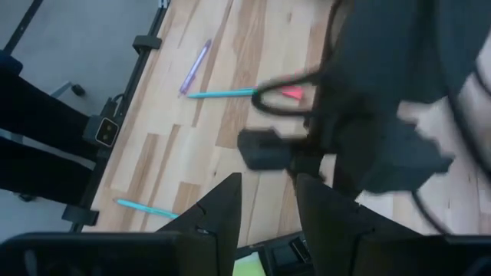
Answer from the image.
If you convert top-origin pixel y to y-up coordinates using y' = height - y, which has the larger y', the teal pen seen at 126,203 or the purple pen seen at 189,77? -> the purple pen
Which way should I slide the picture under the crop box to centre the teal pen seen at 126,203, right or left? -> right
